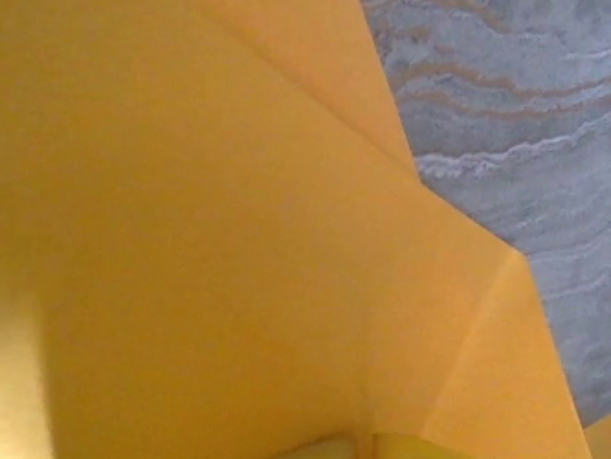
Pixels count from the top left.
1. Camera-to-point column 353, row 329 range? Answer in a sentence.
It's about 0.08 meters away.
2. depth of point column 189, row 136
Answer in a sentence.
That's 0.07 meters.
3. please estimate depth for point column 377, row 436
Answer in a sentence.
The camera is 0.09 meters from point column 377, row 436.
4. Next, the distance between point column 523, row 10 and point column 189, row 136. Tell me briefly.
approx 0.05 meters
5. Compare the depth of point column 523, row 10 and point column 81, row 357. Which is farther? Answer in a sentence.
That's point column 523, row 10.
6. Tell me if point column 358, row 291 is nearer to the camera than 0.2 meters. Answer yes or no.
yes
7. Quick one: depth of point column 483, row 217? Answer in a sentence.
That's 0.09 meters.
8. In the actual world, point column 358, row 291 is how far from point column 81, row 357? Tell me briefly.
Roughly 0.03 meters.
